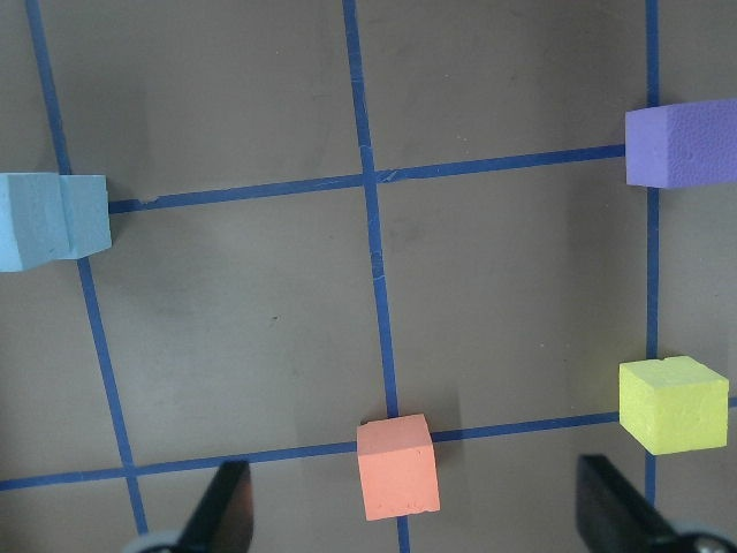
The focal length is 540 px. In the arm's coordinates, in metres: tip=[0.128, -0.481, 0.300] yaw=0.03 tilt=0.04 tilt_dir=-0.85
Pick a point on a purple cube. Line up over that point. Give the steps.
Purple cube: pixel (682, 144)
Spot straight below the gripper: (376, 293)
Offset right in the picture ~ 0.219 m
Offset up in the picture ~ 0.115 m
Picture right, in the arm's axes = (cos(yaw), sin(yaw)) = (cos(0.03), sin(0.03)) = (1.000, 0.030)
Picture up, in the arm's axes = (-sin(yaw), cos(yaw)) = (-0.030, 1.000)
Move = offset right * picture right + offset up * picture up = 0.219 * (1.000, 0.030) + 0.115 * (-0.030, 1.000) = (0.216, 0.122) m
New position = tip + move = (0.128, -0.481) + (0.216, 0.122) = (0.344, -0.359) m
Distance to move = sqrt(0.216**2 + 0.122**2) = 0.248 m
Already lined up (within 0.02 m)? 0.248 >= 0.02, so no
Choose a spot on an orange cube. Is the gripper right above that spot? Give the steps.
Orange cube: pixel (395, 446)
Spot straight below the gripper: (376, 293)
Offset right in the picture ~ 0.011 m
Offset up in the picture ~ -0.119 m
Picture right, in the arm's axes = (cos(yaw), sin(yaw)) = (cos(0.03), sin(0.03)) = (1.000, 0.030)
Picture up, in the arm's axes = (-sin(yaw), cos(yaw)) = (-0.030, 1.000)
Move = offset right * picture right + offset up * picture up = 0.011 * (1.000, 0.030) + (-0.119) * (-0.030, 1.000) = (0.015, -0.119) m
New position = tip + move = (0.128, -0.481) + (0.015, -0.119) = (0.143, -0.600) m
Distance to move = sqrt(0.015**2 + (-0.119)**2) = 0.120 m
Lined up (within 0.02 m)? 0.120 >= 0.02, so no
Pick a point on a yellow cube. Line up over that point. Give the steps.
Yellow cube: pixel (674, 408)
Spot straight below the gripper: (376, 293)
Offset right in the picture ~ 0.235 m
Offset up in the picture ~ -0.090 m
Picture right, in the arm's axes = (cos(yaw), sin(yaw)) = (cos(0.03), sin(0.03)) = (1.000, 0.030)
Picture up, in the arm's axes = (-sin(yaw), cos(yaw)) = (-0.030, 1.000)
Move = offset right * picture right + offset up * picture up = 0.235 * (1.000, 0.030) + (-0.090) * (-0.030, 1.000) = (0.238, -0.083) m
New position = tip + move = (0.128, -0.481) + (0.238, -0.083) = (0.366, -0.564) m
Distance to move = sqrt(0.238**2 + (-0.083)**2) = 0.252 m
Already lined up (within 0.02 m)? 0.252 >= 0.02, so no
